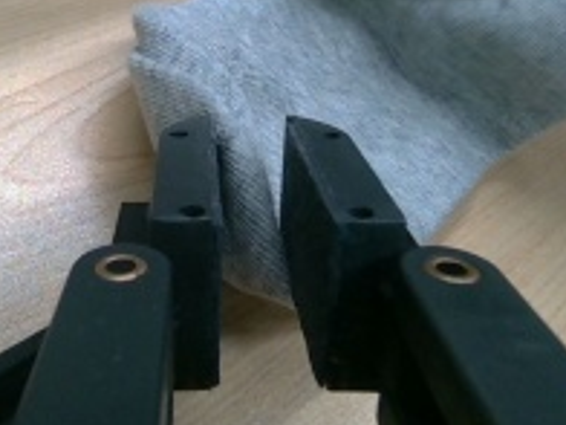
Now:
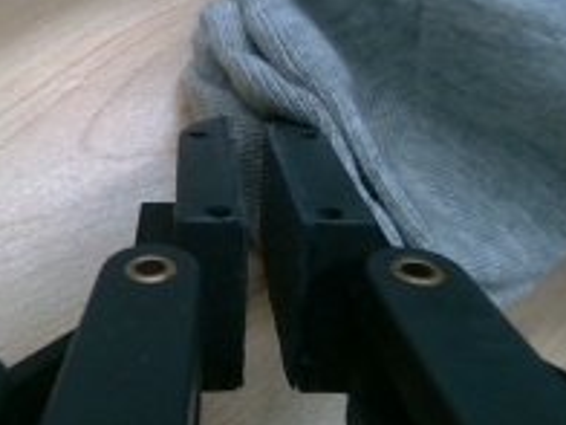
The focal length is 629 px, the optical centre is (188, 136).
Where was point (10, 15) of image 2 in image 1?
out of view
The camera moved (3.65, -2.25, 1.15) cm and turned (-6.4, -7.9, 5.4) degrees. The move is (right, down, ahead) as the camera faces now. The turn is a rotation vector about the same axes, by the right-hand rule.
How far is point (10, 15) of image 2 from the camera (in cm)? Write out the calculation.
In image 1: out of view, so can't triangulate
Depth: about 13.6 cm
